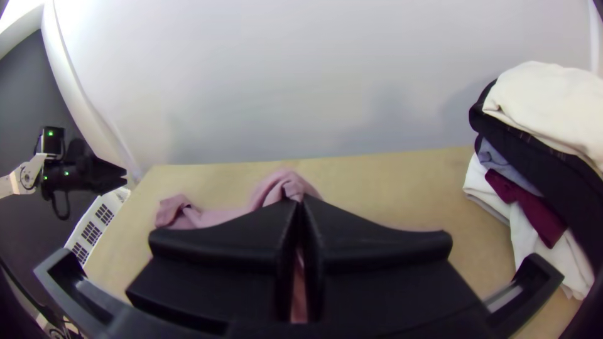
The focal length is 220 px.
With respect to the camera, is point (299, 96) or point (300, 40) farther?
point (299, 96)

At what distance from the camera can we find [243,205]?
367 mm

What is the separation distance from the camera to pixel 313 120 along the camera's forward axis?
18.27 inches

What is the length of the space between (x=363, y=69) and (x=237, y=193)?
334 millimetres

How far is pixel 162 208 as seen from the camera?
402mm

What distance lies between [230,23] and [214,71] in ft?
0.41

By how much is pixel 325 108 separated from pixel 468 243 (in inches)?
14.02

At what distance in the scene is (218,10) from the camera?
34.4 centimetres

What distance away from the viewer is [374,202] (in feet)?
0.94

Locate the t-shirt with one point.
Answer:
(282, 184)

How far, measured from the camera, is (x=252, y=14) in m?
0.34

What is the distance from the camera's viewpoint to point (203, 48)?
0.41m

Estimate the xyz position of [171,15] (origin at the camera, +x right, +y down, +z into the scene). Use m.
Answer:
(-0.295, -0.292, 0.358)

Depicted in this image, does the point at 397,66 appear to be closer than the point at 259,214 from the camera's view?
No

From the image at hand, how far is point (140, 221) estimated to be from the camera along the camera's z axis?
0.42 metres

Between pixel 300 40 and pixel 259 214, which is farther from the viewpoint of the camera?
pixel 300 40

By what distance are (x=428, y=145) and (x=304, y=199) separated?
42.7 centimetres

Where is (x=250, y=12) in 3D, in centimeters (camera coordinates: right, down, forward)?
(-9.5, -24.4, 33.9)
